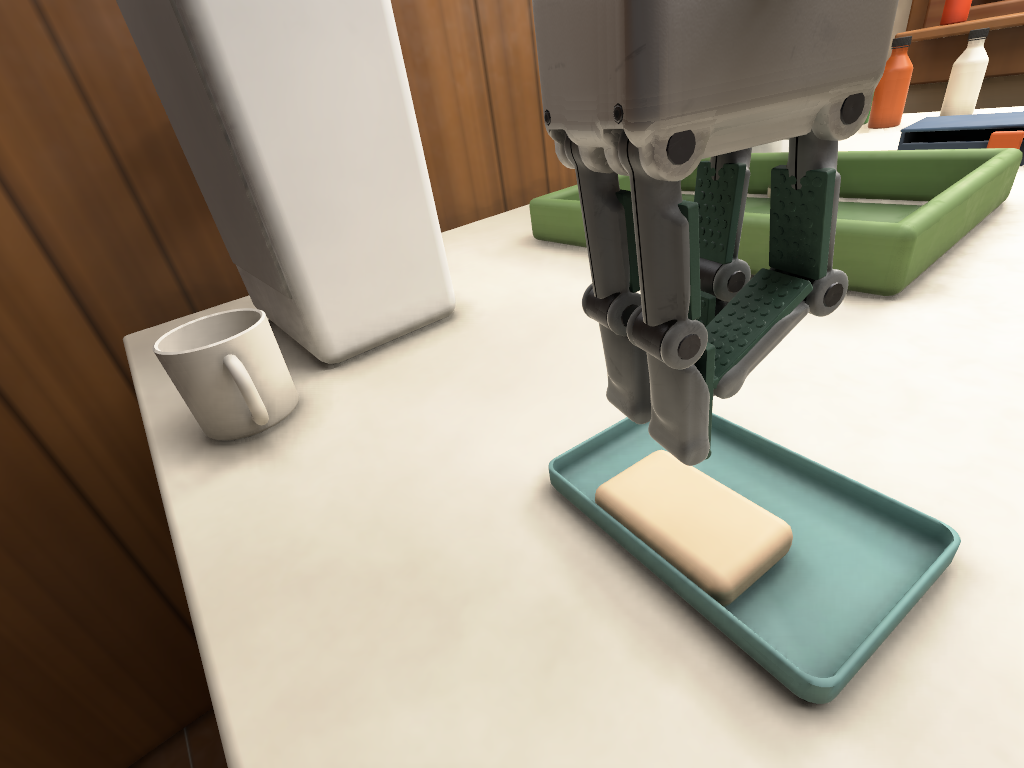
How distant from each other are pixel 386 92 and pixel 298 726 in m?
0.501

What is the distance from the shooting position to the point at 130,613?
36.99 inches

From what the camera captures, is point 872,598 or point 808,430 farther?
point 808,430

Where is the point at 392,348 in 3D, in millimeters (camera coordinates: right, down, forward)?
(-135, -40, 553)

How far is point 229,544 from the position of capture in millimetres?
323

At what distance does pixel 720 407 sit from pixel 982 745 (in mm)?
225

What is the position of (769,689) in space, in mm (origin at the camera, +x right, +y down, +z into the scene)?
(107, 127, 204)

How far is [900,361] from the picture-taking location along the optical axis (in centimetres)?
38.8

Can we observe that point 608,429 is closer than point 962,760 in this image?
No

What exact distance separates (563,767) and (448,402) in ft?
0.948

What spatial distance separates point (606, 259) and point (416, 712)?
208 millimetres

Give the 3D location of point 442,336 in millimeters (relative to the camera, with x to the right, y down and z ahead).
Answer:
(-80, -54, 561)

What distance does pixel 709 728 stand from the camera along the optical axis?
0.640 ft

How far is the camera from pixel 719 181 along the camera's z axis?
0.172 meters

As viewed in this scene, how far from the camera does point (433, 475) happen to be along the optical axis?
353mm

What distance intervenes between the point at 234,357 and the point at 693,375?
14.37 inches

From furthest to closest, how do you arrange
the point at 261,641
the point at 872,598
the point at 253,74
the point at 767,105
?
the point at 253,74
the point at 261,641
the point at 872,598
the point at 767,105

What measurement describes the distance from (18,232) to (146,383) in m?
0.358

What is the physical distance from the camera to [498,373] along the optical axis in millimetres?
468

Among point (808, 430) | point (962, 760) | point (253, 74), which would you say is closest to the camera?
point (962, 760)

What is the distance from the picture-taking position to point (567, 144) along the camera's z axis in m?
0.151

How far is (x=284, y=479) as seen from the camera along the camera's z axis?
37.5 cm
